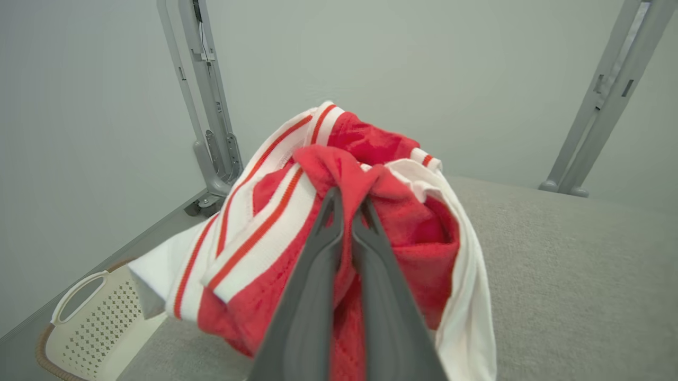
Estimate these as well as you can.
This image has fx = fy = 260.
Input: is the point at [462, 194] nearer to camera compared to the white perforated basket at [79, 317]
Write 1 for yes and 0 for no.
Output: 1
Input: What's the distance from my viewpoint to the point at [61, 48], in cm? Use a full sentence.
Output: The camera sees the point at [61, 48] at a depth of 46.4 cm.
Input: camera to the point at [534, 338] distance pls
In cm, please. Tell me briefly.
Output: The depth of the point at [534, 338] is 19.8 cm.
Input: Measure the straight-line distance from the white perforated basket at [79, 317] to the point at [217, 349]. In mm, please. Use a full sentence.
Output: The straight-line distance between the white perforated basket at [79, 317] and the point at [217, 349] is 477 mm.
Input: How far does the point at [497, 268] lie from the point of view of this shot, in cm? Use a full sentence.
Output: Measured from the camera, the point at [497, 268] is 25.4 cm away.
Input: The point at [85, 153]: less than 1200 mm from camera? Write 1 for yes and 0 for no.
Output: 1
